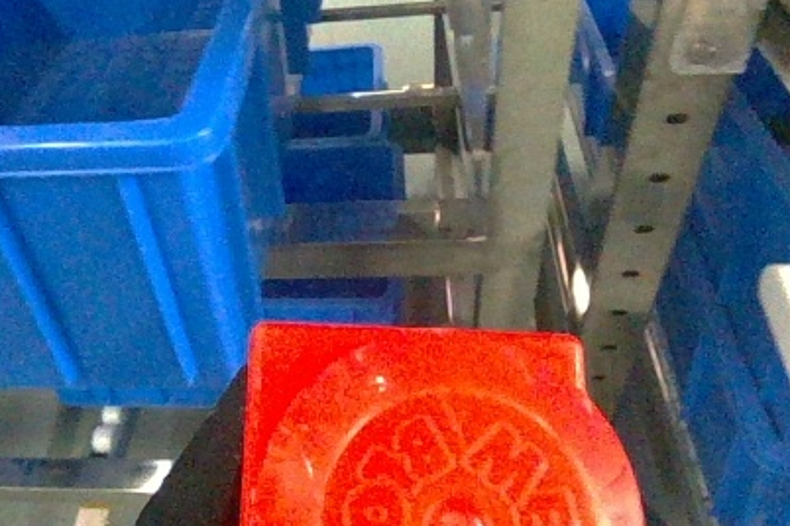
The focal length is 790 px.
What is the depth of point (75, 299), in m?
0.371
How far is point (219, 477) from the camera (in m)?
0.073
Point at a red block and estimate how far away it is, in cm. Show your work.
Position in the image: (439, 507)
Endpoints: (243, 496), (644, 510)
Span in the image = √((644 - 243)² + (510 - 496)²) = 401 px
Actual span ≈ 3.4 cm
Distance = focal length × actual span / span in the image = 790 × 3.4 / 401 = 6.7 cm
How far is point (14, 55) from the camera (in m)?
0.780
